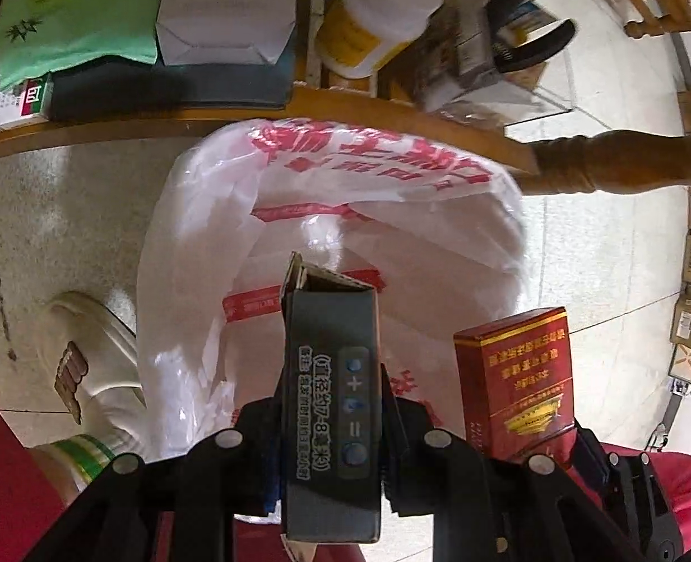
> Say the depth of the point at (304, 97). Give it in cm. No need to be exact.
19 cm
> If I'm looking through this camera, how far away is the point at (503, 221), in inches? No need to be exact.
9 in
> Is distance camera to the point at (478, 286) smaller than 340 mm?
Yes
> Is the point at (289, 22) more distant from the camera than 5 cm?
Yes
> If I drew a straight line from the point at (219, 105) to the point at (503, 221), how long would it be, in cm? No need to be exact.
19 cm
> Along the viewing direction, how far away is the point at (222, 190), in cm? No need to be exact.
15 cm
